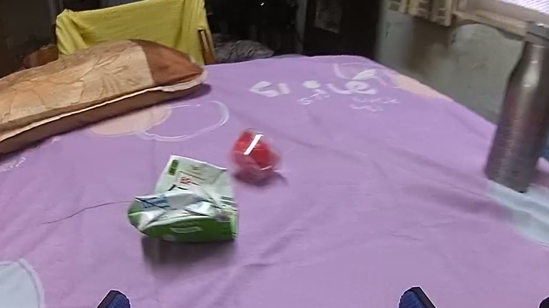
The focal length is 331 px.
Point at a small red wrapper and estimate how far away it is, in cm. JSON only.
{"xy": [256, 156], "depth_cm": 33.3}
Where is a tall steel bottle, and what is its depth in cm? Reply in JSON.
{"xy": [519, 108], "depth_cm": 28.9}
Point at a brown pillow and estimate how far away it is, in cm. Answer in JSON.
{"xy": [61, 97], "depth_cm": 46.4}
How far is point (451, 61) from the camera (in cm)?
127.5
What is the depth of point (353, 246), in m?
0.27
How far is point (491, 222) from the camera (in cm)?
28.8
